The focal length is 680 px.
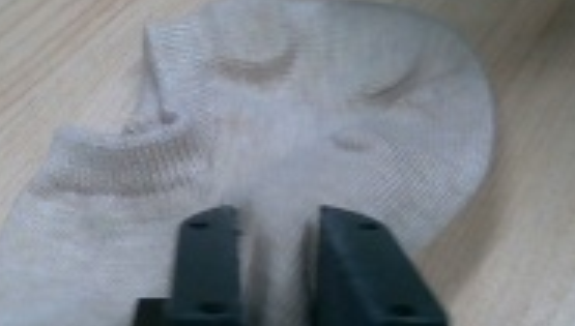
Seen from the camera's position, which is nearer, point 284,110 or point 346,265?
point 346,265

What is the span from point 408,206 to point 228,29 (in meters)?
0.07

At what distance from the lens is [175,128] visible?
0.444ft

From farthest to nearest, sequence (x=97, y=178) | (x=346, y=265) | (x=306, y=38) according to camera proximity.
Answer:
(x=306, y=38) > (x=97, y=178) > (x=346, y=265)

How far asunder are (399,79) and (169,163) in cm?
5.4

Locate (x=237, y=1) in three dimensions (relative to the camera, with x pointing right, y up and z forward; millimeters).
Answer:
(-13, 39, 169)

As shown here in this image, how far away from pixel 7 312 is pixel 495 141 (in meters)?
0.10

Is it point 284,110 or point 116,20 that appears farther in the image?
point 116,20

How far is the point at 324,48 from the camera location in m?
0.16

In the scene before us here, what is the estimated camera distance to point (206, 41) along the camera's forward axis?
0.16m

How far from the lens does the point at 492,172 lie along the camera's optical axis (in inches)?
5.88

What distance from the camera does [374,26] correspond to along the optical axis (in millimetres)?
165

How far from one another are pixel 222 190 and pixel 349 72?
0.04 metres

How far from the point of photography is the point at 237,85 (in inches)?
5.94

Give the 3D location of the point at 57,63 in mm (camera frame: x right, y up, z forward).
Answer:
(-57, 25, 165)

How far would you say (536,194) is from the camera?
149 millimetres

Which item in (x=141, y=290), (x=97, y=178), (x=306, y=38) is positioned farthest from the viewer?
(x=306, y=38)

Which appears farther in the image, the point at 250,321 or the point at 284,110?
the point at 284,110

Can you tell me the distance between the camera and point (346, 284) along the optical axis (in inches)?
3.40

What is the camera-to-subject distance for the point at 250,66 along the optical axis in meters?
0.15

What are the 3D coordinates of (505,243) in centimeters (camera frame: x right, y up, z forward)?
(4.3, -1.7, 14.1)

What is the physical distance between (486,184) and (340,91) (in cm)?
3.6
